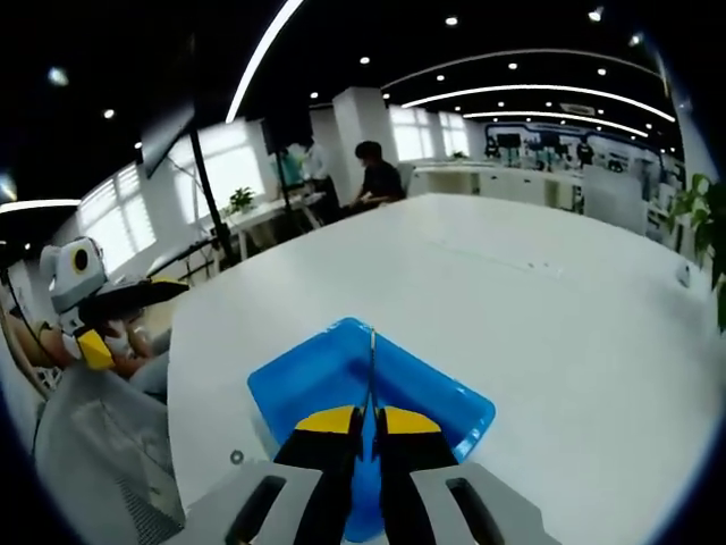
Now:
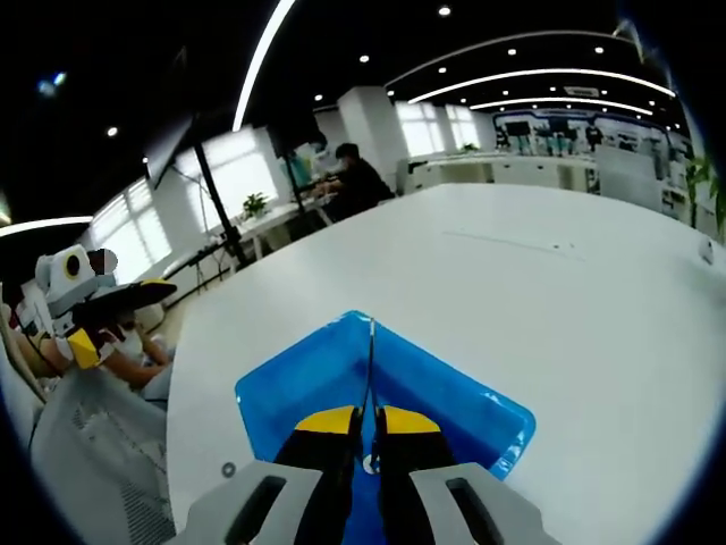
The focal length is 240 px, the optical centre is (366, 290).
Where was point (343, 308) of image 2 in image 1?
[338, 313]
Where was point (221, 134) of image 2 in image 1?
[214, 125]
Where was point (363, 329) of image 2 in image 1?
[360, 336]
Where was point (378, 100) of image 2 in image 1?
[373, 102]
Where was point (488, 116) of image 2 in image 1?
[480, 125]
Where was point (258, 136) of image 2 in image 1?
[249, 130]
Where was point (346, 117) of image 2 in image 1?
[339, 117]
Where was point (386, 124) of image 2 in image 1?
[378, 126]
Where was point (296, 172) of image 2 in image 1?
[286, 169]
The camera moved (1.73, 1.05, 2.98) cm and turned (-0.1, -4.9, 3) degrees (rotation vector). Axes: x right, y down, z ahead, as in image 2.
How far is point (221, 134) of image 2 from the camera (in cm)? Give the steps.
Match in image 1: (214, 125)
Lens distortion: too large to triangulate
Estimated depth ≈ 292.4 cm
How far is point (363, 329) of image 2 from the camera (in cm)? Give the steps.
Match in image 1: (360, 336)
Lens distortion: small
Without the rotation = (360, 336) rotated by (0.1, 4.9, -3) degrees = (383, 335)
Parallax in x = 383 − 363 = 20 px
Pixels from centre = 383 − 366 = 17 px
Depth = (focal length × move right − pixels from centre × move ahead) ÷ parallax = (240 × 1.73 − 17 × 2.98) ÷ 20 = (415.2 − 50.66) ÷ 20 = 364.54 ÷ 20 = 18.2 cm
